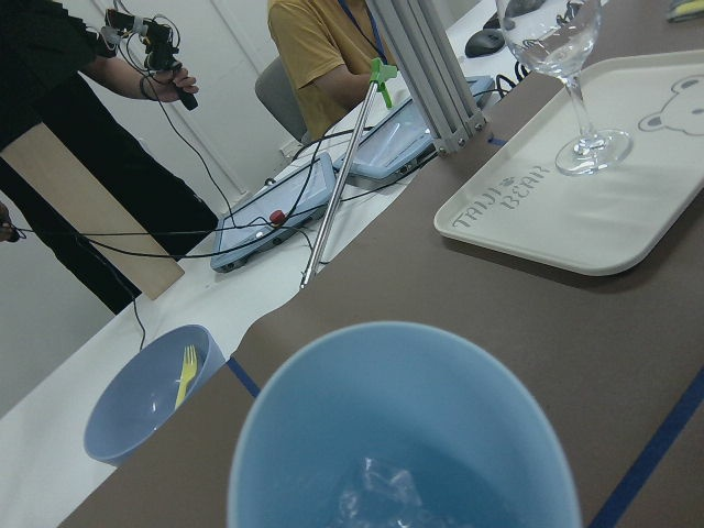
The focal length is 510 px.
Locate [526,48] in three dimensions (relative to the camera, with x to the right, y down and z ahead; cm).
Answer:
(14.4, -18.1, 42.4)

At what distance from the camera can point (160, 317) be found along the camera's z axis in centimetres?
100.3

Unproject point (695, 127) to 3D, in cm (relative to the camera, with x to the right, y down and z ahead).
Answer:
(30.1, -12.3, 44.6)

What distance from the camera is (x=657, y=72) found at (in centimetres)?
54.1

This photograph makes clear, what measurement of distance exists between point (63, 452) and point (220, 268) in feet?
1.315

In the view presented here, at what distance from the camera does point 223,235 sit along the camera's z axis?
1.062 meters

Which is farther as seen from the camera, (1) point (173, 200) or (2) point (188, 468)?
(1) point (173, 200)

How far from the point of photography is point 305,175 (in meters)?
1.067

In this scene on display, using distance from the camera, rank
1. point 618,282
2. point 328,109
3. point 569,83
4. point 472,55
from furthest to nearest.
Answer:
point 328,109, point 472,55, point 569,83, point 618,282

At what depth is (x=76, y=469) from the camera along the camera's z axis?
77.1 cm

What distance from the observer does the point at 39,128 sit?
919 millimetres

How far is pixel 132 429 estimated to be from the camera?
0.667m

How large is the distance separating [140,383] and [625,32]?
0.786 meters

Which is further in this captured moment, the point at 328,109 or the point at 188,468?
the point at 328,109

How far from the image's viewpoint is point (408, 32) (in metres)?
0.565

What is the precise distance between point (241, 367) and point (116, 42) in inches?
30.11

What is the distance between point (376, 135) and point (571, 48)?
2.095 ft

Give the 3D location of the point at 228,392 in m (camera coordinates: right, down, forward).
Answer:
(-0.127, 0.128, 0.525)

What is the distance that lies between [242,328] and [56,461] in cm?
37.1

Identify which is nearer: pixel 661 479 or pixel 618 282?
pixel 661 479

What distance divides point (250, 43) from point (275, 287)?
1778 millimetres

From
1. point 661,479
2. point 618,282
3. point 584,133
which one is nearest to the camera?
point 661,479

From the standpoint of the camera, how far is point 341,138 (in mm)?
1159
